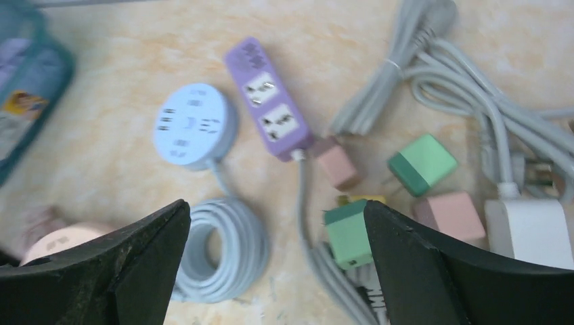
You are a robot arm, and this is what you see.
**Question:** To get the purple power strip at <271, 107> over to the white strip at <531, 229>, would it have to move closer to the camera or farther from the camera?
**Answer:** Closer

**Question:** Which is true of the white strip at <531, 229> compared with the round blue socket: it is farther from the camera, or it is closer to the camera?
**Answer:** Closer

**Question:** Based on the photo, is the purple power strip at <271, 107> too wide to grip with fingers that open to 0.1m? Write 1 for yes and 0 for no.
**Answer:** 0

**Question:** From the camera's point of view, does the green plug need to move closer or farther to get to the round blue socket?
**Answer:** Farther

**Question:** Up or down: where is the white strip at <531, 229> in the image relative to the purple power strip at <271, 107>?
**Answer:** Down

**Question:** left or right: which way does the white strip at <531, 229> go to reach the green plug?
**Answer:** Left

